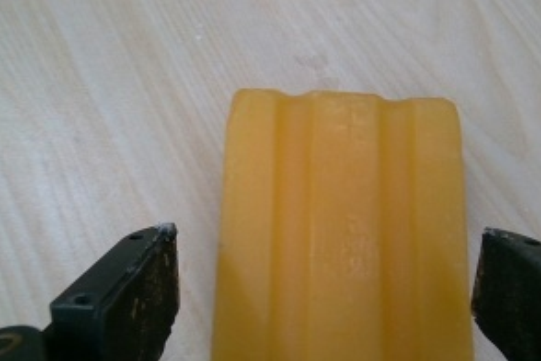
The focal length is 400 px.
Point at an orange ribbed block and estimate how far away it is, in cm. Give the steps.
Position in the image: (343, 354)
Edge pixels: (219, 264), (466, 264)
Size in pixels = 466 − 219 = 247 px
Actual size ≈ 7.1 cm
Distance = focal length × actual size / size in pixels = 400 × 7.1 / 247 = 11.5 cm
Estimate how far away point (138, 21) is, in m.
0.155
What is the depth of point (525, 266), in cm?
7.8
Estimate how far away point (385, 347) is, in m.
0.110
